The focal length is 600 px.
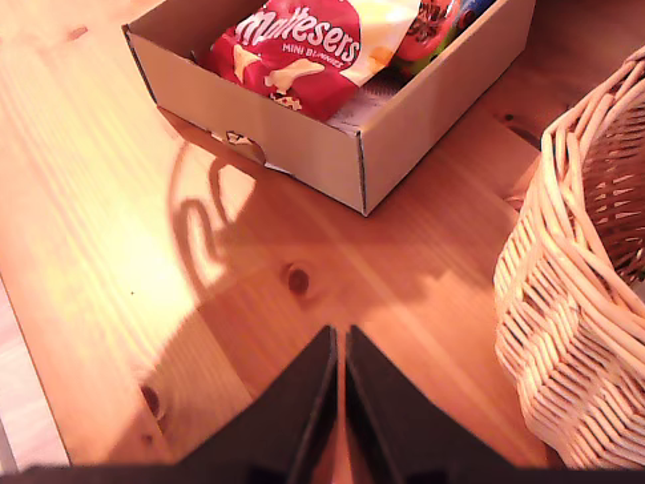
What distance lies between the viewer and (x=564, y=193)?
213mm

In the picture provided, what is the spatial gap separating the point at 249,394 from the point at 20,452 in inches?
4.56

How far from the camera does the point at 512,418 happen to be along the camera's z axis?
288 millimetres

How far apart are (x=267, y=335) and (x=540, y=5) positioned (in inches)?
13.83

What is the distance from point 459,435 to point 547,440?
201 mm

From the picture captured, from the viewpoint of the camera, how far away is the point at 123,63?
49.7 cm

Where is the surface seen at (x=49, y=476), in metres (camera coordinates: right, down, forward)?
(-0.025, 0.022, 0.057)

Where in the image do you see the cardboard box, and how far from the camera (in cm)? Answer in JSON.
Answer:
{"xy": [322, 148], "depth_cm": 33.9}

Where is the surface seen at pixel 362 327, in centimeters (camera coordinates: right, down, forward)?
(2.1, 4.6, 32.5)

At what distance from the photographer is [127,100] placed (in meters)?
0.466

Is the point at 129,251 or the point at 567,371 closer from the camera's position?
the point at 567,371

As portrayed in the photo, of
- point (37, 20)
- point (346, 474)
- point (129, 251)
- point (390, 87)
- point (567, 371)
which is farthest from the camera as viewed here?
point (37, 20)

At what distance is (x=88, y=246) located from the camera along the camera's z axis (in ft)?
1.251

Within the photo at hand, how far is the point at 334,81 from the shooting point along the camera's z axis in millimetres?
388

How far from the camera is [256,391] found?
12.24 inches

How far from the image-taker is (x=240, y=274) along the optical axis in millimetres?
355

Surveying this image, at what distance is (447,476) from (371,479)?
0.129 feet
